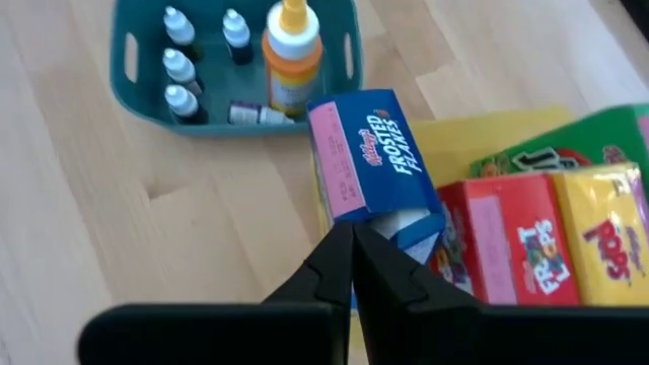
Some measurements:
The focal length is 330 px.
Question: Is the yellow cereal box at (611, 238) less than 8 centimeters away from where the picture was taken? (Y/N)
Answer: N.

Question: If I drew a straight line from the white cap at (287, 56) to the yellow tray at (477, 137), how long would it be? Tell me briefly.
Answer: 14.9 centimeters

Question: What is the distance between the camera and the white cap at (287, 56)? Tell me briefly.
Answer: I'd say 18.0 centimeters.

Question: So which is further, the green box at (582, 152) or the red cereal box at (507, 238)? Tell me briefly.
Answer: I think the green box.

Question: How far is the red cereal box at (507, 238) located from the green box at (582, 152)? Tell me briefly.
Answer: Just about 8.8 centimeters.

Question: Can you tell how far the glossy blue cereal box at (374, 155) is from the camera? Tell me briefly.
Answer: The glossy blue cereal box at (374, 155) sits about 12.3 centimeters away.

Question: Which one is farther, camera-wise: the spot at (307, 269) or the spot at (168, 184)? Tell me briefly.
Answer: It would be the spot at (168, 184).

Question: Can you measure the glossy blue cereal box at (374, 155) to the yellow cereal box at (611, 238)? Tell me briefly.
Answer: Approximately 10.8 centimeters.

